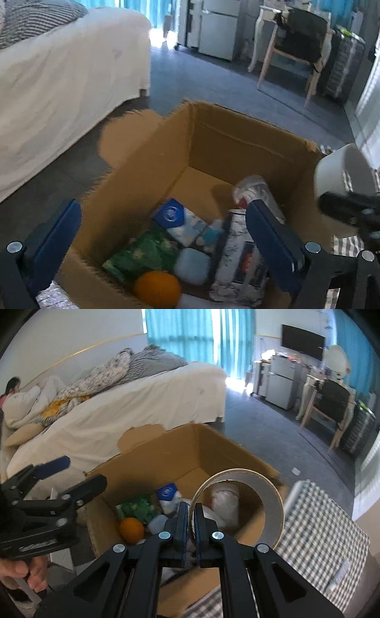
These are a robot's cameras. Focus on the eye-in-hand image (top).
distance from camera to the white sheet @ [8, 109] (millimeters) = 591
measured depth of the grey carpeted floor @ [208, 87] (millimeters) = 1754
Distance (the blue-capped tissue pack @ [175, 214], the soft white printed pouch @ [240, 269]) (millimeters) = 136
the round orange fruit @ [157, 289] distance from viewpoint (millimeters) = 216
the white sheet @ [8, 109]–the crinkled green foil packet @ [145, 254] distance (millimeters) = 729
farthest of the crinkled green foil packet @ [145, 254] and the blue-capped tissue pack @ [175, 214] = blue-capped tissue pack
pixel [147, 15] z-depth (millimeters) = 2699
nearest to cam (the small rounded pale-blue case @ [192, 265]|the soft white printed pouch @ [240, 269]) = soft white printed pouch
